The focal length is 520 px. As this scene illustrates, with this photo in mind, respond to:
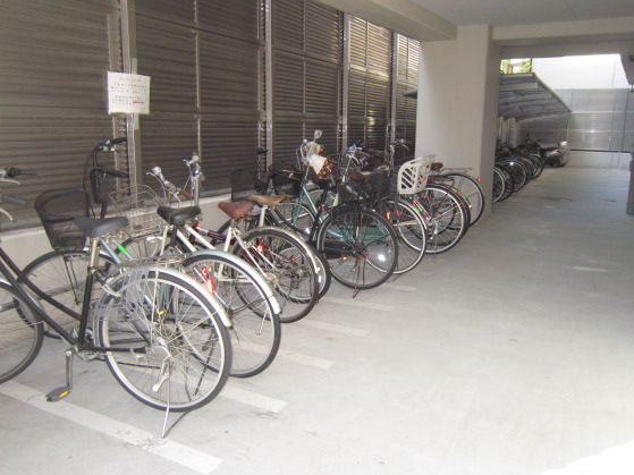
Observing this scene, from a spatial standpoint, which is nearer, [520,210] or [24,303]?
[24,303]

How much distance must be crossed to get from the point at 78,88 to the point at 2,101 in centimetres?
49

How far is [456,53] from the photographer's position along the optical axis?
6.13 metres

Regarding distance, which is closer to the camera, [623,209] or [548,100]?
[623,209]

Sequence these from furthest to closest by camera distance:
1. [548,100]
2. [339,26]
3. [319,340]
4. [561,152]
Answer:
1. [561,152]
2. [548,100]
3. [339,26]
4. [319,340]

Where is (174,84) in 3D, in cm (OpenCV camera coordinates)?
(-112, -120, 406)

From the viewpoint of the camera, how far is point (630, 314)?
349 centimetres

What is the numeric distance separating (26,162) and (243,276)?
160 cm

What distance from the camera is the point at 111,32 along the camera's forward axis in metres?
3.49

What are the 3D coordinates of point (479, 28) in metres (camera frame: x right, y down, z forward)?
(1.89, -2.43, 5.94)

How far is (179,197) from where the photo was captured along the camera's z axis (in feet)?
10.9

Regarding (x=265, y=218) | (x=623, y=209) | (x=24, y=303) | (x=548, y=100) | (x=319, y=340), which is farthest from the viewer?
(x=548, y=100)

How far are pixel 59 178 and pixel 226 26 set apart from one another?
2.09m

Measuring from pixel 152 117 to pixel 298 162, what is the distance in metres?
1.90

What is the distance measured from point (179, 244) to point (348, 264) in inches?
78.2

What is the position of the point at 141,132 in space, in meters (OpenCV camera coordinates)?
(-1.29, -0.77, 3.80)

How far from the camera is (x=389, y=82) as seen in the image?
8.18 metres

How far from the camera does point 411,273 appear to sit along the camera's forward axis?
4460mm

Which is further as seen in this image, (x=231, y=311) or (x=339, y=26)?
(x=339, y=26)

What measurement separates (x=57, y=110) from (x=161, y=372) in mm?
1927

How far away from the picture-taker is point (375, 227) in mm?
3853

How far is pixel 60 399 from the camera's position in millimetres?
2450

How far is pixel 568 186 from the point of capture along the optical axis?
35.6ft
